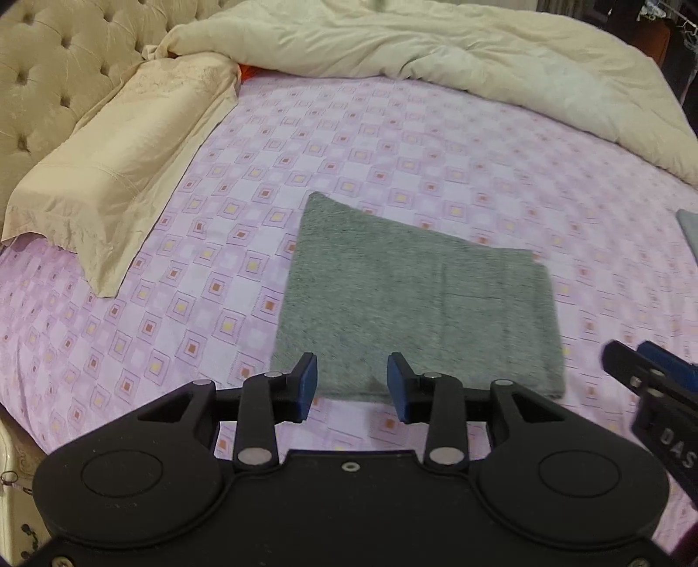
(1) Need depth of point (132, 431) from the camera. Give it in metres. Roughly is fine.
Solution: Approximately 0.06 metres
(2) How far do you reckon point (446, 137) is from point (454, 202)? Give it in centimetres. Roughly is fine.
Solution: Approximately 16 centimetres
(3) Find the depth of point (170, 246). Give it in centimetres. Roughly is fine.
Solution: Approximately 41 centimetres
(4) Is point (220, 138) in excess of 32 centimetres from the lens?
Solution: Yes
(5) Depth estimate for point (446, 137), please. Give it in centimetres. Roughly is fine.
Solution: Approximately 49 centimetres
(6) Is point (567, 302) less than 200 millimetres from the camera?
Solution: No
